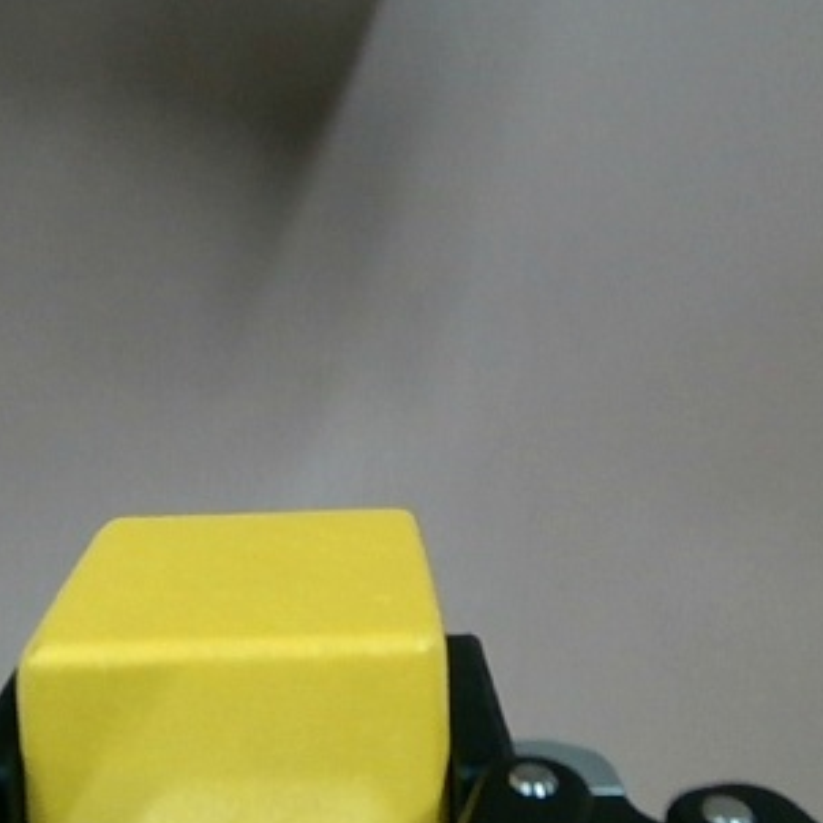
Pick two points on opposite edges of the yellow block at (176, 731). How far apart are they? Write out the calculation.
Actual size ~ 5.0 cm
Endpoints: (23, 731), (448, 731)
Apparent size = 448 - 23 = 425 px
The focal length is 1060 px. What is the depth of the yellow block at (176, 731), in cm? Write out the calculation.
Distance = focal length * actual size / apparent size = 1060 * 5.0 / 425 = 12.5 cm
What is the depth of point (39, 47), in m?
0.380
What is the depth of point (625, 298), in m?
0.390
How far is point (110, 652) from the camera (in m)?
0.122
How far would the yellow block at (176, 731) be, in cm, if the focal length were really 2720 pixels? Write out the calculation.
Distance = focal length * actual size / apparent size = 2720 * 5.0 / 425 = 32.0 cm
